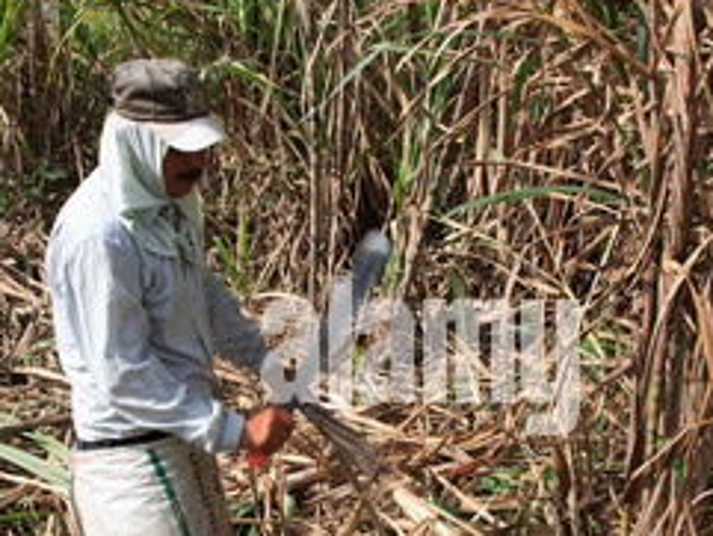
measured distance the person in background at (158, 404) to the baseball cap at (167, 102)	0.68 meters
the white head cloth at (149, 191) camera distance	3.02 meters
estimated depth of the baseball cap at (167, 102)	2.95 meters
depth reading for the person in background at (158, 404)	3.02 meters
